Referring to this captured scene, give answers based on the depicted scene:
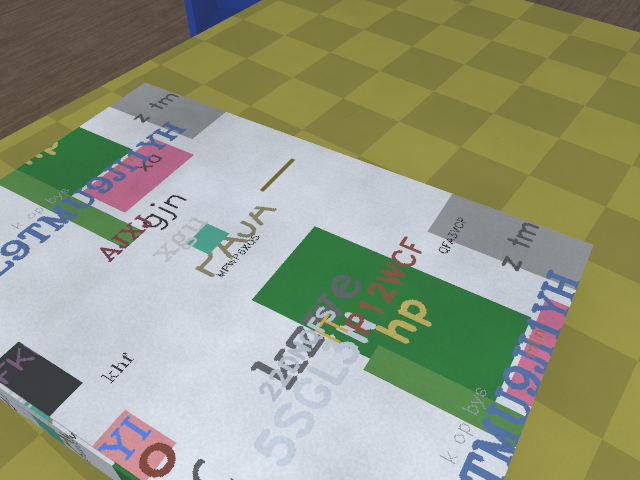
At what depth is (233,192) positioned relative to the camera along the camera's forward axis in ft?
0.729

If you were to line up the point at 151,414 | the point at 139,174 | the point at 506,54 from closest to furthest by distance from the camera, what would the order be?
the point at 151,414, the point at 139,174, the point at 506,54

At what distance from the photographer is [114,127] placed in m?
0.252

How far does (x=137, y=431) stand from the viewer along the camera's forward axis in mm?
156

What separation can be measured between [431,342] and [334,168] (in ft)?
0.283

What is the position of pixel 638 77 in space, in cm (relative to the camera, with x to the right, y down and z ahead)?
(16.8, -8.5, 30.8)

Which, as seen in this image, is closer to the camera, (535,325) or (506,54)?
(535,325)

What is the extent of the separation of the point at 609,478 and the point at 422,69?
0.724 ft

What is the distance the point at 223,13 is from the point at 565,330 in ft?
4.983

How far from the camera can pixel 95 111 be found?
0.290 meters

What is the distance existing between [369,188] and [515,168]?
0.249 feet

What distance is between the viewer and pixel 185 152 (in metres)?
0.240

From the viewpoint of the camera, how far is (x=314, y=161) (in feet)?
0.770

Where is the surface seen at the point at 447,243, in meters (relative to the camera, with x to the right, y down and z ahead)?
(0.044, 0.001, 0.203)

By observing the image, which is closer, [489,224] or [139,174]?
[489,224]

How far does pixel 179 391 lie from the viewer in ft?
0.540

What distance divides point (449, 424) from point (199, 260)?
3.79 inches

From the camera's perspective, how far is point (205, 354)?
0.173 meters

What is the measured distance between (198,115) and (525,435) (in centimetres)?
18.1

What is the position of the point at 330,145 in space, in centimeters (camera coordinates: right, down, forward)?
(0.5, -4.4, 27.0)

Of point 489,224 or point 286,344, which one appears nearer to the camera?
point 286,344

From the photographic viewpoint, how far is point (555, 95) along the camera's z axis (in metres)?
0.296

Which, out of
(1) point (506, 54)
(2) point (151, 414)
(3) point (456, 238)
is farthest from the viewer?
(1) point (506, 54)
